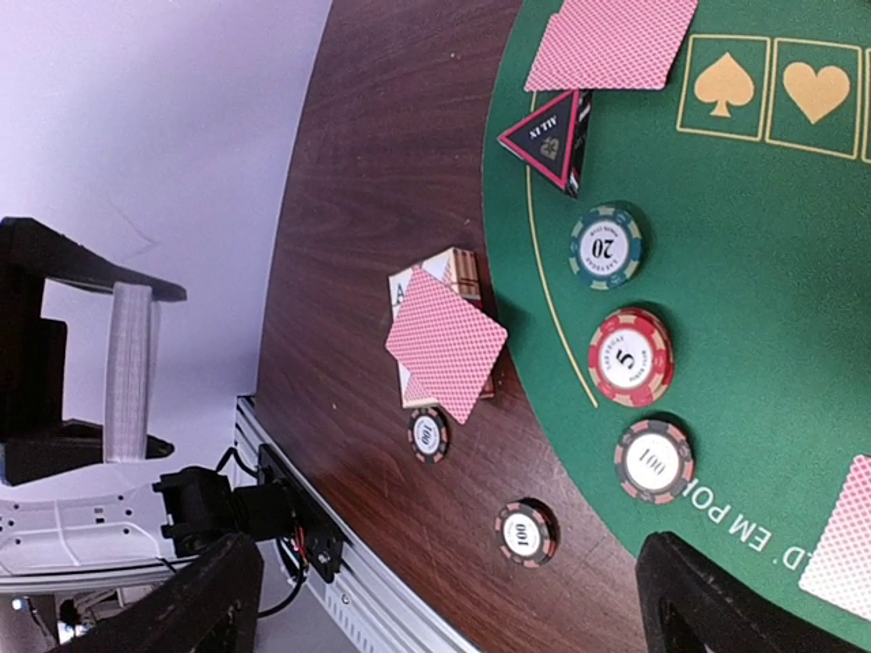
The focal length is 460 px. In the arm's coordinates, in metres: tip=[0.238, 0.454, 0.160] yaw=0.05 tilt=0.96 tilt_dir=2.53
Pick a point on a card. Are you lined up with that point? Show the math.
Card: at (442, 339)
Spot straight below the gripper: (675, 465)
Gap right in the picture ≈ -0.135 m
Gap up in the picture ≈ 0.066 m
Picture right, in the arm's axes = (cos(yaw), sin(yaw)) = (cos(0.05), sin(0.05)) = (0.999, 0.050)
Picture up, in the arm's axes = (-sin(yaw), cos(yaw)) = (-0.050, 0.999)
Move = gap right · picture right + gap up · picture up = -0.135 · (0.999, 0.050) + 0.066 · (-0.050, 0.999) = (-0.138, 0.059) m
Goal = tip + move = (0.238, 0.454) + (-0.138, 0.059) = (0.100, 0.513) m
Distance to move = √((-0.138)² + 0.059²) = 0.150 m
Lined up (within 0.02 m)? 0.150 ≥ 0.02, so no
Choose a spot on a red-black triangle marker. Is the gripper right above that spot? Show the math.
Red-black triangle marker: at (549, 139)
Spot straight below the gripper: (675, 465)
Gap right in the picture ≈ -0.053 m
Gap up in the picture ≈ 0.169 m
Picture right, in the arm's axes = (cos(yaw), sin(yaw)) = (cos(0.05), sin(0.05)) = (0.999, 0.050)
Picture up, in the arm's axes = (-sin(yaw), cos(yaw)) = (-0.050, 0.999)
Move = gap right · picture right + gap up · picture up = -0.053 · (0.999, 0.050) + 0.169 · (-0.050, 0.999) = (-0.061, 0.166) m
Goal = tip + move = (0.238, 0.454) + (-0.061, 0.166) = (0.177, 0.620) m
Distance to move = √((-0.061)² + 0.166²) = 0.177 m
Lined up (within 0.02 m)? 0.177 ≥ 0.02, so no
